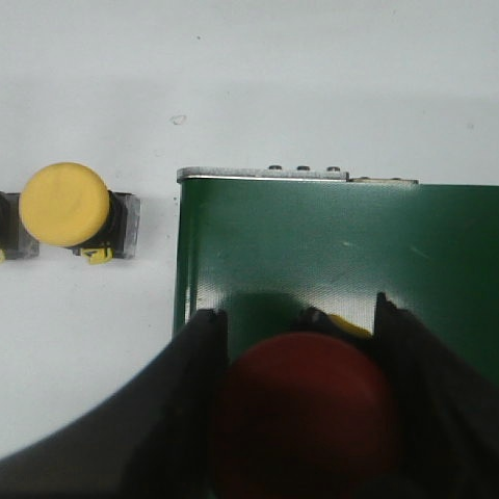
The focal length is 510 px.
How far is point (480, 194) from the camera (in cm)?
24.1
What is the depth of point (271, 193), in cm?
23.7
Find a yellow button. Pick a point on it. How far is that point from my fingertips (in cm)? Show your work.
Where the fingertips would meet: pixel (297, 374), depth ≈ 11.6 cm
Yellow button: pixel (63, 203), depth ≈ 22.9 cm
Ahead = object depth - fingertip depth = 22.9 - 11.6 = 11.3 cm
Right of the fingertips ≈ -10.4 cm
Down from the fingertips ≈ -4.4 cm
Distance = √(ahead² + right² + down²) = √(11.3² + (-10.4)² + (-4.4)²) = 16.0 cm
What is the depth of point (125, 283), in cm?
29.5
